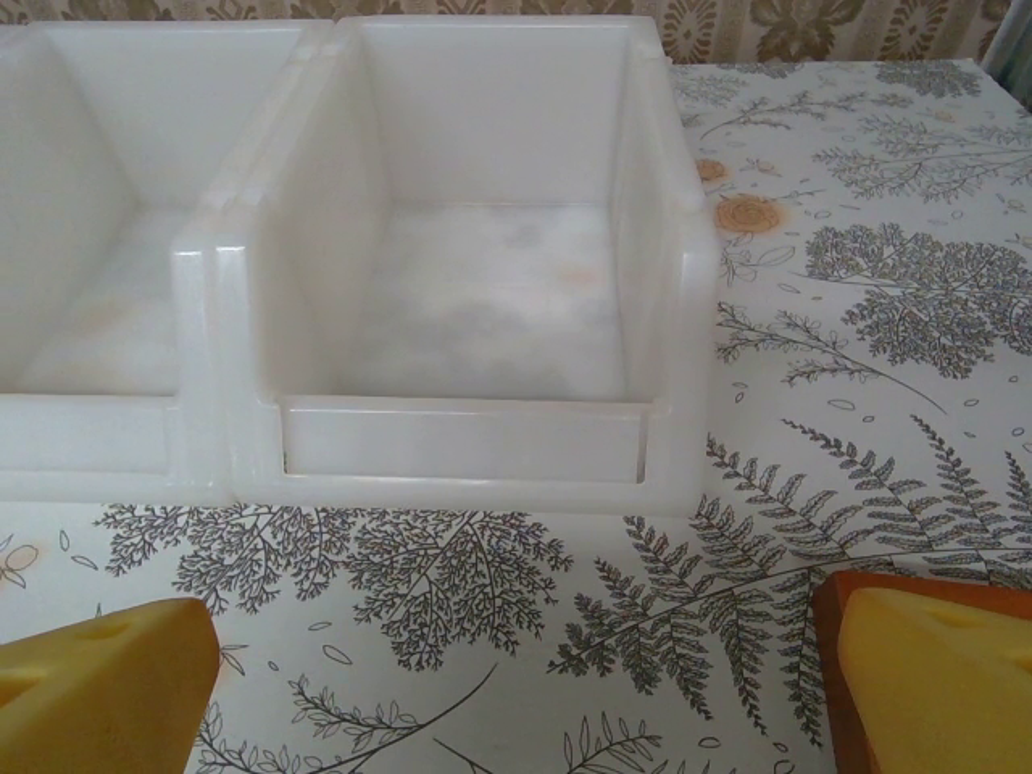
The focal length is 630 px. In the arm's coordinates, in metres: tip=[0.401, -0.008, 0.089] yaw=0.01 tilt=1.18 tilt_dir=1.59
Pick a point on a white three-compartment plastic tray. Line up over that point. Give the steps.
White three-compartment plastic tray: at (360, 262)
Spot straight below the gripper: (535, 750)
Offset right in the picture ≈ -0.063 m
Offset up in the picture ≈ 0.163 m
Picture right, in the arm's axes = (cos(yaw), sin(yaw)) = (cos(0.01), sin(0.01)) = (1.000, 0.010)
Picture up, in the arm's axes = (-sin(yaw), cos(yaw)) = (-0.010, 1.000)
Move = offset right · picture right + offset up · picture up = -0.063 · (1.000, 0.010) + 0.163 · (-0.010, 1.000) = (-0.065, 0.162) m
Target = tip + move = (0.401, -0.008) + (-0.065, 0.162) = (0.336, 0.154) m
Length of the move = √((-0.065)² + 0.162²) = 0.175 m
Lined up before the move (within 0.02 m)? 0.175 ≥ 0.02, so no
